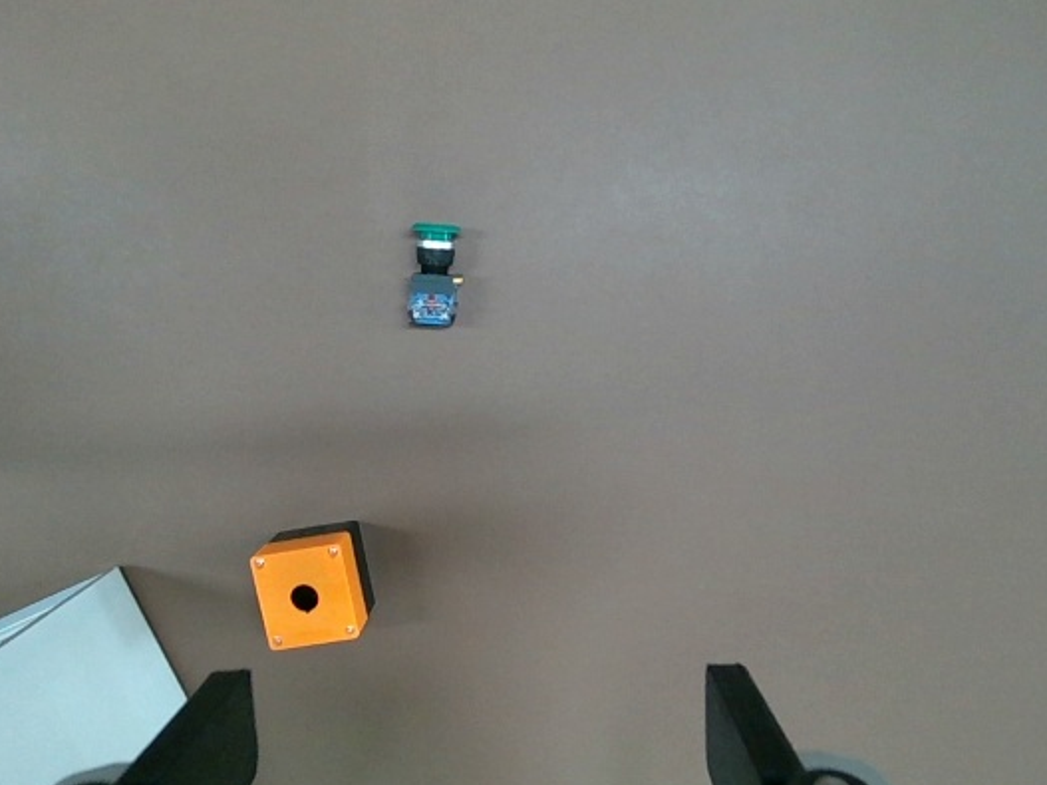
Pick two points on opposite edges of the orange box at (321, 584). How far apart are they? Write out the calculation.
Physical size ≈ 8.4 cm
Edges: (258, 596), (367, 576)
Size in pixels = √((367 - 258)² + (596 - 576)²) = 111 px
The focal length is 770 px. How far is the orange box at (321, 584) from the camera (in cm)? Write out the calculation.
Distance = focal length × physical size / size in pixels = 770 × 8.4 / 111 = 58.3 cm
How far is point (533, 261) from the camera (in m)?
0.61
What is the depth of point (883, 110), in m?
0.59
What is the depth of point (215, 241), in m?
0.61
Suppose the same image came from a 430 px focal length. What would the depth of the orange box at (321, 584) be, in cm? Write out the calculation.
Distance = focal length × physical size / size in pixels = 430 × 8.4 / 111 = 32.5 cm
